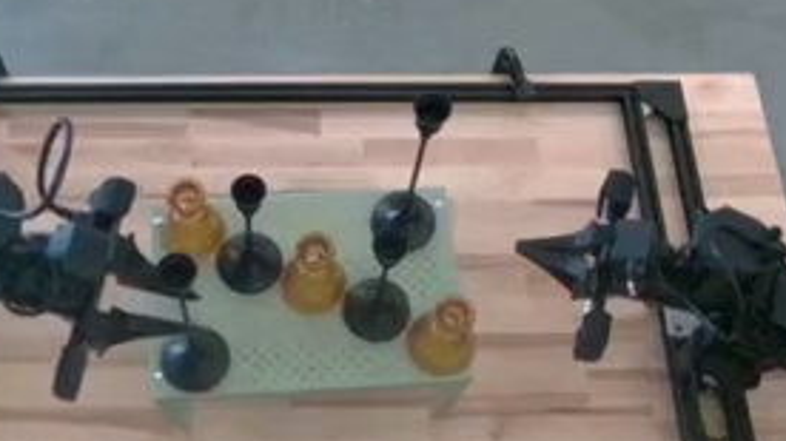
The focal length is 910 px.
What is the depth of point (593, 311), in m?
0.861
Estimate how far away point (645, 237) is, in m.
0.826
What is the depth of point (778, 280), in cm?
85.4
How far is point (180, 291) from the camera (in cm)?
76.6
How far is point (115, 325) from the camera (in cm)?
72.2
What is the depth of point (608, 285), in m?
0.887
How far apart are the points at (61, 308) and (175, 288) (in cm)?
9.5
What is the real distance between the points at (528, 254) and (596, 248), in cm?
6.6
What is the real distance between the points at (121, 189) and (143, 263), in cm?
6.5
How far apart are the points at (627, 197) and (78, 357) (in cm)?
55.5
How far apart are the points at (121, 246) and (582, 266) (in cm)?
44.6
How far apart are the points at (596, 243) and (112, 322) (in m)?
0.483
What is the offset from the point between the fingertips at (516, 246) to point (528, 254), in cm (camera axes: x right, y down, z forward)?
1.0, 0.8, -0.7
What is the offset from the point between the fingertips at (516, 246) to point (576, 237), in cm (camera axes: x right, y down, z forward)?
5.3, -0.9, -2.3
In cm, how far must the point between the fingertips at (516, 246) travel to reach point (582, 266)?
7.0
